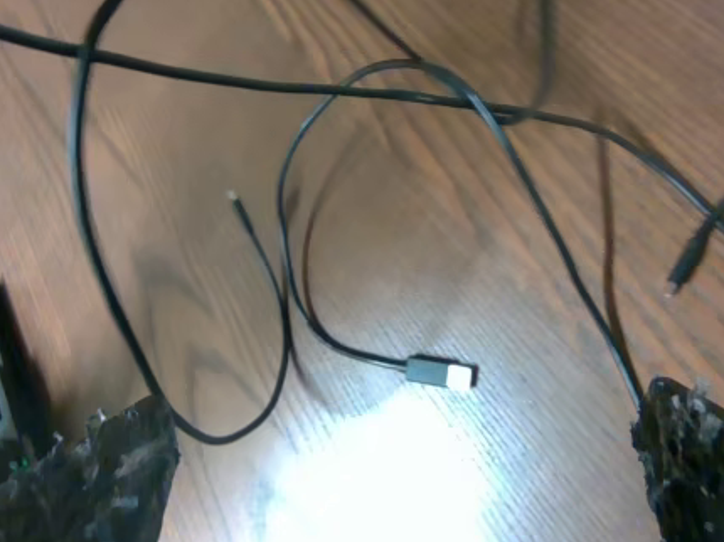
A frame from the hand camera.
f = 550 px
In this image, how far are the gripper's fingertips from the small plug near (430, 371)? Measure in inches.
9.2 in.
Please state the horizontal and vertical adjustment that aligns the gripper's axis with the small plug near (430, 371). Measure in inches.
Right by 0.9 in, then down by 5.2 in.
